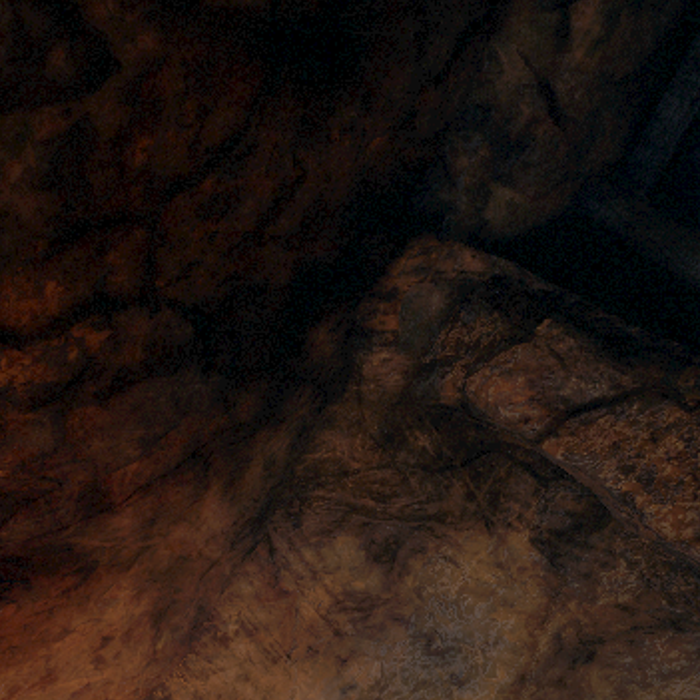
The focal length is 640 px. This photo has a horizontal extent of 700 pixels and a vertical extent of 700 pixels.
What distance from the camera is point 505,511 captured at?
6028mm

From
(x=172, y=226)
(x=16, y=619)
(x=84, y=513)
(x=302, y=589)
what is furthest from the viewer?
(x=302, y=589)

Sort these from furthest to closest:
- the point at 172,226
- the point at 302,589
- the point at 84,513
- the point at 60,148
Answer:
1. the point at 302,589
2. the point at 84,513
3. the point at 172,226
4. the point at 60,148

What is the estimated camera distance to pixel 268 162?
12.0 feet

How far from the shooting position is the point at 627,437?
175 inches

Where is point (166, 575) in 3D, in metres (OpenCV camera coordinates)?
(-1.77, 2.17, 5.77)

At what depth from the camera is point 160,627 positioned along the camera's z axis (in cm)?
610

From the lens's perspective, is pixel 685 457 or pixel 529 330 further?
pixel 529 330

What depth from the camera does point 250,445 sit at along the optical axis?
207 inches

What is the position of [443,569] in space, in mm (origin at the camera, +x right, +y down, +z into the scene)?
(931, 2244, 6382)

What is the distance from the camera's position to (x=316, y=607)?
6.80 metres

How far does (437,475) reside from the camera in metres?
5.88

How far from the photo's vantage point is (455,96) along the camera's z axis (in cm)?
455

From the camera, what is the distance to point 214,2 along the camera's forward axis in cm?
296

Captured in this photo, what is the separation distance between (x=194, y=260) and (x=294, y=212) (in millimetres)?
721

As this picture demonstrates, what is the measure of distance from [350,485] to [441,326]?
5.73ft

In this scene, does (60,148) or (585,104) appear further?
(585,104)

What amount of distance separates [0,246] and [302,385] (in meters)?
2.98

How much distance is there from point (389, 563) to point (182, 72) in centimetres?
519

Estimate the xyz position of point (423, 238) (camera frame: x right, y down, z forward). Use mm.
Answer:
(532, -817, 5066)

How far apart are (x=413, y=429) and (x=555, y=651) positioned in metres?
2.44

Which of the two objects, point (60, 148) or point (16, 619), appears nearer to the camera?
point (60, 148)

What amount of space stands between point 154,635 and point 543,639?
3768mm
